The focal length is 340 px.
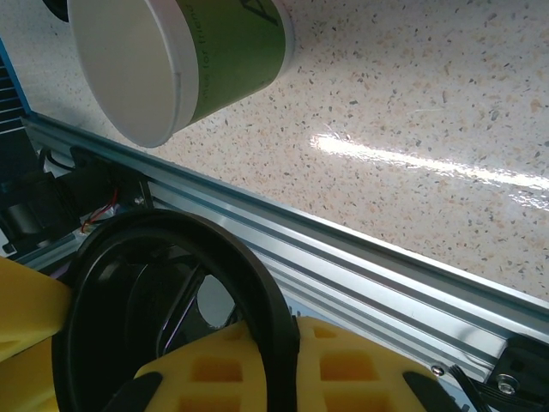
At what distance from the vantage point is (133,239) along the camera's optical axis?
10.2 cm

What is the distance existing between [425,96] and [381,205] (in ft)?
0.260

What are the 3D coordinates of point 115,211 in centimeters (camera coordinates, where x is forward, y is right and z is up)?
(53.5, -25.7, -0.3)

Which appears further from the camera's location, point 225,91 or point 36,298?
point 225,91

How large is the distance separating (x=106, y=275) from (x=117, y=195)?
1.380ft

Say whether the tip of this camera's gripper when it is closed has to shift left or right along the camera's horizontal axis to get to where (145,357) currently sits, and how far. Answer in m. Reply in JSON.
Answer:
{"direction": "left", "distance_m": 0.049}

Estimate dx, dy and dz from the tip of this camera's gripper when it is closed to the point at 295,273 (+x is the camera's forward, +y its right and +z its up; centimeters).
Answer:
(24.1, 1.8, -2.9)

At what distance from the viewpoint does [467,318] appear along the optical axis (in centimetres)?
23.9

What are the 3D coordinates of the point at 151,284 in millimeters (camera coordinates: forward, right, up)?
(123, -46, -28)

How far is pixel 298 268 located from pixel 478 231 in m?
0.166

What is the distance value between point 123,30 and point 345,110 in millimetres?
137

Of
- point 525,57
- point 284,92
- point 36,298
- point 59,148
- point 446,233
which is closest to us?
point 36,298

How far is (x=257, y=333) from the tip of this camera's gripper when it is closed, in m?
0.020

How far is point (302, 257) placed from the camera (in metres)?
0.316

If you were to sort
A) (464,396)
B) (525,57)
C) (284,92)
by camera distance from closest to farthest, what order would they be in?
(525,57)
(284,92)
(464,396)

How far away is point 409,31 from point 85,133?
49.3 cm

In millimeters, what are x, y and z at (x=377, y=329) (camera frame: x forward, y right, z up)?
(296, 90, -106)

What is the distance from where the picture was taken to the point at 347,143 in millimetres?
233

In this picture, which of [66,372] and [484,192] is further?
[484,192]

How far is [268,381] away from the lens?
68mm

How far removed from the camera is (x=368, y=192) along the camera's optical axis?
240mm

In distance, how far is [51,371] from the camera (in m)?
0.120

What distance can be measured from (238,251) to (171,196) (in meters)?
0.357

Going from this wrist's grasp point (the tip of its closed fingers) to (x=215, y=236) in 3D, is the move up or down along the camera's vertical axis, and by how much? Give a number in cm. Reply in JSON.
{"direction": "up", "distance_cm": 2.8}

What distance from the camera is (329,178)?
10.06 inches

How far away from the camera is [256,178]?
1.008ft

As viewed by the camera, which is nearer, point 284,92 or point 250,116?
point 284,92
